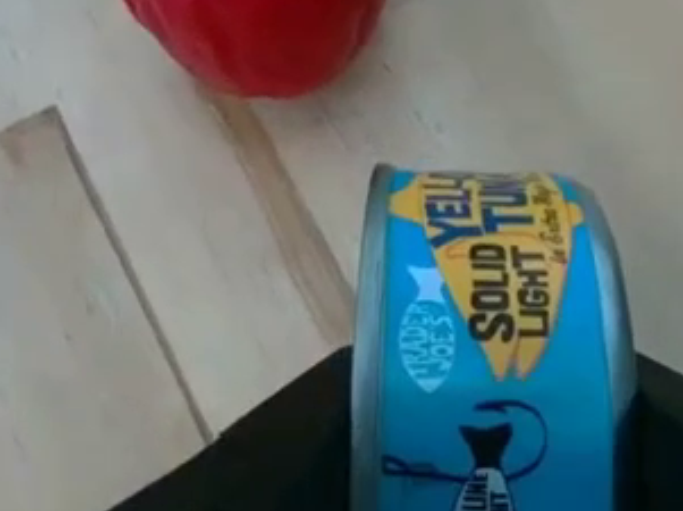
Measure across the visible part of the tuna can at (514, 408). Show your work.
Real size: about 3.2 cm
Endpoints: (353, 403), (627, 413)
Size in pixels = sqrt((627 - 353)^2 + (413 - 403)^2) = 274 px
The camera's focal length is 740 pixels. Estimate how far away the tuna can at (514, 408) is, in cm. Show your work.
Distance = focal length * real size / size in pixels = 740 * 3.2 / 274 = 8.6 cm
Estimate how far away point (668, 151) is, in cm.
18.4
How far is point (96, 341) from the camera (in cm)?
17.1
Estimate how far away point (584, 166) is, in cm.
18.3
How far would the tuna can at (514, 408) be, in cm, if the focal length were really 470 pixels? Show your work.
Distance = focal length * real size / size in pixels = 470 * 3.2 / 274 = 5.5 cm
